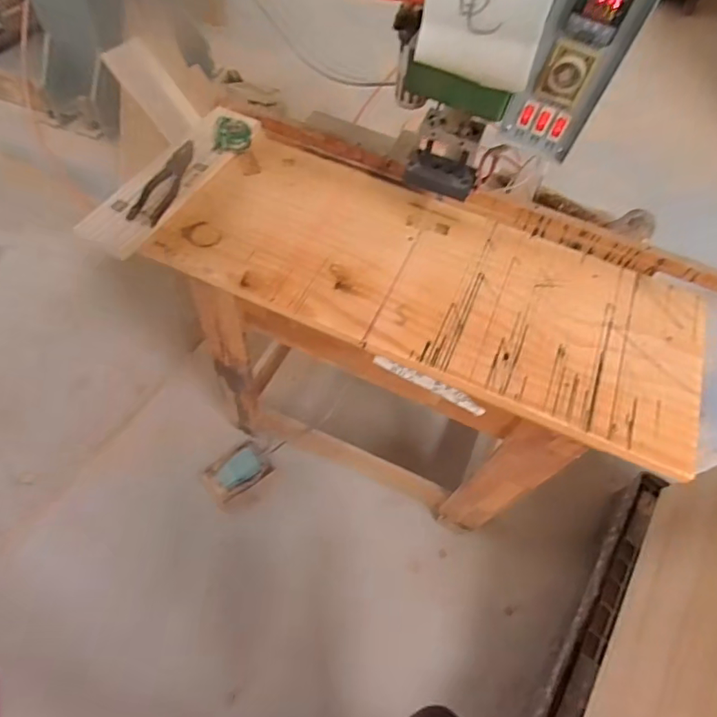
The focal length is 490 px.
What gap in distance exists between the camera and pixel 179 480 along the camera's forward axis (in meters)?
1.354

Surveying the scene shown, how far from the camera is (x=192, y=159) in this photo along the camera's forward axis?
783 millimetres

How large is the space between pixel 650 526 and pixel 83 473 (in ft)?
4.829

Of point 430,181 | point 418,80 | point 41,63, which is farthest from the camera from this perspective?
point 41,63

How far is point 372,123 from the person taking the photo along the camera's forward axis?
4.016 ft

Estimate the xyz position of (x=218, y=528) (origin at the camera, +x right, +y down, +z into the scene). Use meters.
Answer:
(-0.383, 0.462, 1.310)

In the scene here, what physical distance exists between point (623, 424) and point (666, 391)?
87 millimetres

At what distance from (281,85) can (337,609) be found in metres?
1.758

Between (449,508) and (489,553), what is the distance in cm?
15.9

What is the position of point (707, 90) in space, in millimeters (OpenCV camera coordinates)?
(1455, -1119, 2076)

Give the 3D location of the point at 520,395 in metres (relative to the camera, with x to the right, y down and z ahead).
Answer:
(0.212, 0.049, 0.639)

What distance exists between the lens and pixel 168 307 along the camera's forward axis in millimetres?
1389

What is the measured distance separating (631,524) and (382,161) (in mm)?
1087

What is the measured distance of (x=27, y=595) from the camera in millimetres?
1117

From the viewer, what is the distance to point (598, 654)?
3.572 feet

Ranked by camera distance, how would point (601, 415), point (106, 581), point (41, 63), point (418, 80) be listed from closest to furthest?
point (418, 80) → point (601, 415) → point (106, 581) → point (41, 63)

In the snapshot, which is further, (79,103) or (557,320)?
(79,103)

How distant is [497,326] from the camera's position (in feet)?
2.274

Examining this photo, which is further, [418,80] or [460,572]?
[460,572]

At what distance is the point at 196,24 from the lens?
1.585 metres

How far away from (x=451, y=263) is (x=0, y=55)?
1.743m

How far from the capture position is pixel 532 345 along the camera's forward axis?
0.680 meters

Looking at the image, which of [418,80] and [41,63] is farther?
[41,63]
